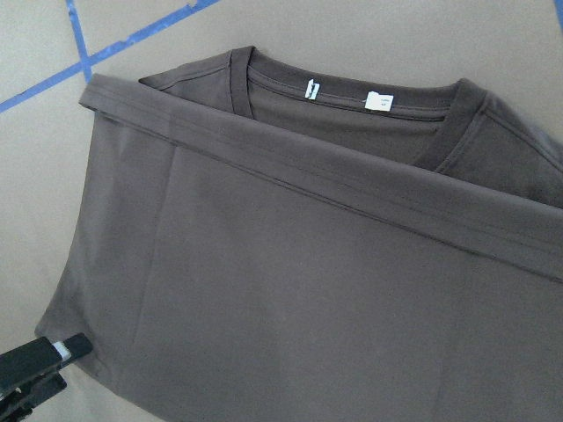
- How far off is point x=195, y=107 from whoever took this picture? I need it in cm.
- 36 cm.
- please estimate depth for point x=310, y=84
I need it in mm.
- 327 mm.
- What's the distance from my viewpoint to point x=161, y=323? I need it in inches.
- 15 in.
